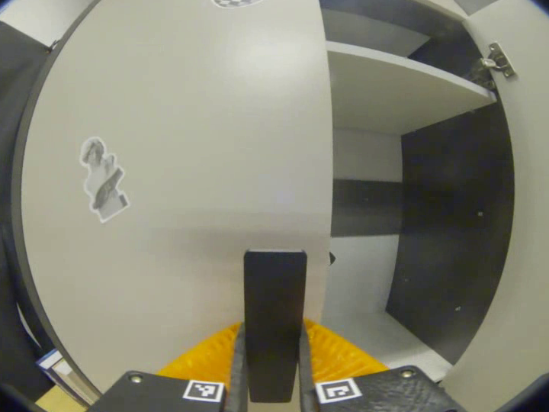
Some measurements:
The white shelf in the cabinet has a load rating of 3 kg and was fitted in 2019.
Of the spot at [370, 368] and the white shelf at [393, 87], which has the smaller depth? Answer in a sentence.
Between the white shelf at [393, 87] and the spot at [370, 368], the nearer to the camera turns out to be the spot at [370, 368].
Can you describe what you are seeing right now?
I see my orange-fingered gripper at a black upright piece in front of a pale panel with stickers, with an open cabinet compartment on the right.
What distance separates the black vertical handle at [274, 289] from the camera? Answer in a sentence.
From the viewpoint of this photo, the black vertical handle at [274, 289] is 105 millimeters away.
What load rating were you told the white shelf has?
3 kg
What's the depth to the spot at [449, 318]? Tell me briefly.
The depth of the spot at [449, 318] is 279 millimeters.
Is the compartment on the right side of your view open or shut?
It is open, with its inside visible.
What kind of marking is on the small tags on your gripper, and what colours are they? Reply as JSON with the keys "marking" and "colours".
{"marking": "square fiducial-style pattern", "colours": ["black", "white"]}
